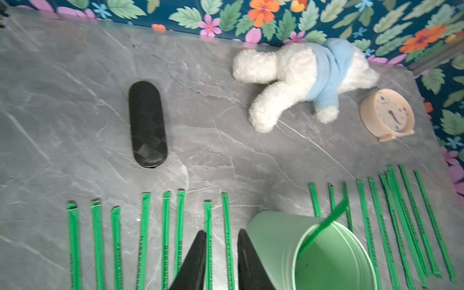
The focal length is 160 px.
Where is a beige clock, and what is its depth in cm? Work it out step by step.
Location: (387, 116)
Endpoints: (379, 89), (393, 139)
Span in the image = sqrt((393 - 379)^2 + (139 - 89)^2) = 52 px
Real span ≈ 13.2 cm
Distance from the camera = focal length * real span / span in the image = 160 * 13.2 / 52 = 40.6 cm
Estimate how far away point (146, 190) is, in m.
0.30
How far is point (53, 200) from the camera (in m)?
0.27
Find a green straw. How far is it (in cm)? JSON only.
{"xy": [414, 206], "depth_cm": 39.6}
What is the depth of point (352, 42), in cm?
47.4
